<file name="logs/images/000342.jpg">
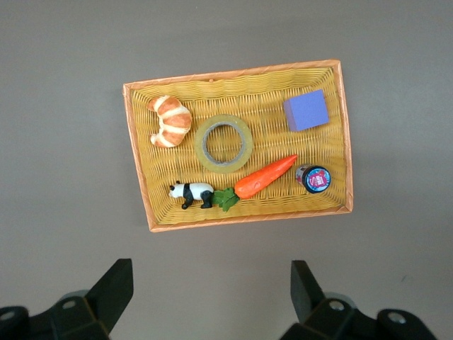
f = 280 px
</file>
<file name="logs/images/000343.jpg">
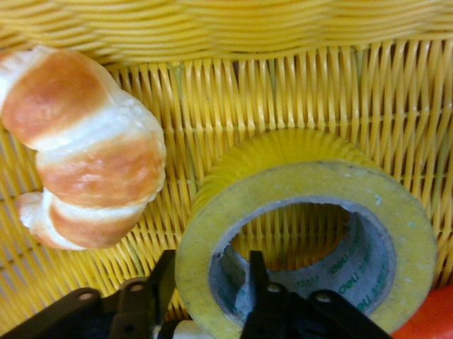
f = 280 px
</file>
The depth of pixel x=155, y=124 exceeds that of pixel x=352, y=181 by 2 cm.
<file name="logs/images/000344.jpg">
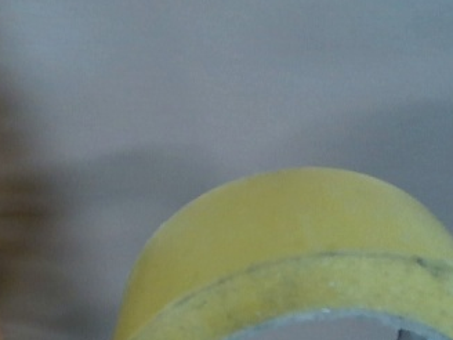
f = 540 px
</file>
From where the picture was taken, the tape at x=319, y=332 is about 32 cm away.
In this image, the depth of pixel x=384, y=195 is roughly 14 cm.
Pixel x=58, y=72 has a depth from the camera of 27 cm.
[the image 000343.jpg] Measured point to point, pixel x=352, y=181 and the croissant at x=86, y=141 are 10 cm apart.
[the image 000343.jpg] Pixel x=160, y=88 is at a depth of 14 cm.
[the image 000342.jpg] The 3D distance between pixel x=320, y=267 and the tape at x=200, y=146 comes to 38 cm.
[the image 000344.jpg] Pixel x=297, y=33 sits 28 cm from the camera.
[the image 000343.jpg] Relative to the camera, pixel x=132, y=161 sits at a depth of 11 cm.
